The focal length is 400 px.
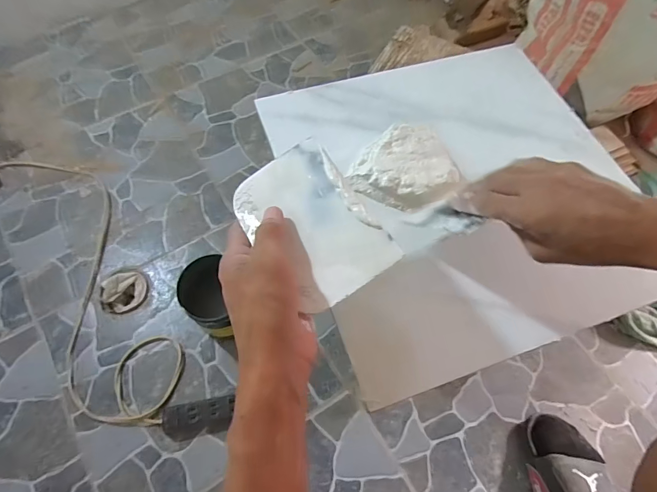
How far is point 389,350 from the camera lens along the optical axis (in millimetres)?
371

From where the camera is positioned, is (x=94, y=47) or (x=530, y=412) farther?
(x=94, y=47)

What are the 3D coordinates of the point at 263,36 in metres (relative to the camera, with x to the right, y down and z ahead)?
(-0.171, -0.549, 1.038)

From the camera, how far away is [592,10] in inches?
27.38

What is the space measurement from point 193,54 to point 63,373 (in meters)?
0.788

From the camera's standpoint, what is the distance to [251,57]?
3.298 feet

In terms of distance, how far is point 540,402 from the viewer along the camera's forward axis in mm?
655

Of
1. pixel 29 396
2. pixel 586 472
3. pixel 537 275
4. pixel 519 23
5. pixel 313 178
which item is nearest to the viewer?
pixel 313 178

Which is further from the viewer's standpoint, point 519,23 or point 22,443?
point 519,23

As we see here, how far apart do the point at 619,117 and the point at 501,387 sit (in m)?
0.610

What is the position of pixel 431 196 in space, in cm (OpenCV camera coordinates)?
(10.8, -5.2, 41.8)

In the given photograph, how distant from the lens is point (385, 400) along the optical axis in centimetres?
35.0

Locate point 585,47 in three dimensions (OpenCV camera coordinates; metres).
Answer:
(0.469, -0.364, 0.724)

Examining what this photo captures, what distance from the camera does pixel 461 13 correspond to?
1033 mm

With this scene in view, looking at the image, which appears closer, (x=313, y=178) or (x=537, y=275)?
(x=313, y=178)

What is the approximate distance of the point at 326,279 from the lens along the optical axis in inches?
11.67

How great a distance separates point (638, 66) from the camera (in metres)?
0.699

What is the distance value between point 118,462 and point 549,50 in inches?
40.56

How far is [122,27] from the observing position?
1.038m

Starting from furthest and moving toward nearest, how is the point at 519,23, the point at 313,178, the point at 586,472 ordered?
the point at 519,23 > the point at 586,472 > the point at 313,178

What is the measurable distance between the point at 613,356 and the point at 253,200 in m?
0.702

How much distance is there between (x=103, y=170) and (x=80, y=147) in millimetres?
87

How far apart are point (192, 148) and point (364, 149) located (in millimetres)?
541
